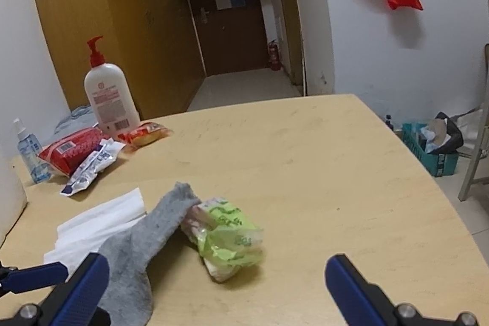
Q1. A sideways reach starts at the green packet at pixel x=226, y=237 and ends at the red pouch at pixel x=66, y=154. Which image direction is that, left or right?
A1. left

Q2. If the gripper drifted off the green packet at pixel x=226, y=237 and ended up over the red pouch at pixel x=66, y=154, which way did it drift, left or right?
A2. left

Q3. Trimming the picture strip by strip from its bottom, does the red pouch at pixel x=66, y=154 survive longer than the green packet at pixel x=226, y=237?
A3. yes

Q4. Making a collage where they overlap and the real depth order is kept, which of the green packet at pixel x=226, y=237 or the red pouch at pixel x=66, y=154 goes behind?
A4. the red pouch

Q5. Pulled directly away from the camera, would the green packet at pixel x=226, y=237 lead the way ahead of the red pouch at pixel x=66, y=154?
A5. no

